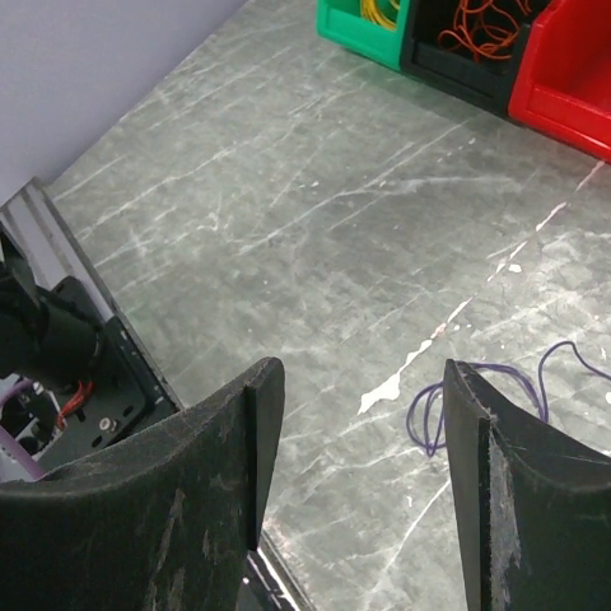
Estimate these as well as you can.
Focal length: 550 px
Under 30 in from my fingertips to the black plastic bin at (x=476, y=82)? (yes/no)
yes

